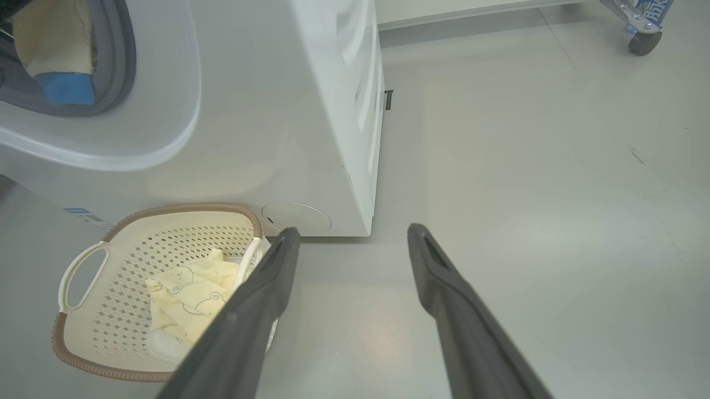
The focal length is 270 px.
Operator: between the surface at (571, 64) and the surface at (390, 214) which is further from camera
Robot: It would be the surface at (571, 64).
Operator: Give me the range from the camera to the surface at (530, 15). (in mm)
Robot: It's about 788mm away.
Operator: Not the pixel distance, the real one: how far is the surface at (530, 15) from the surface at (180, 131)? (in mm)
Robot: I'd say 984mm.
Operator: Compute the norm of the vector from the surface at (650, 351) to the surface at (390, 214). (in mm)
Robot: I get 389mm.
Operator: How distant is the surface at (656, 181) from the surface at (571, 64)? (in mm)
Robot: Best guess: 358mm.
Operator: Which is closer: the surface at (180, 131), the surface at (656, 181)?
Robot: That's the surface at (180, 131).
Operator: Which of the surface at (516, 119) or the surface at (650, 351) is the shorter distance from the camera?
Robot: The surface at (650, 351) is the nearer one.
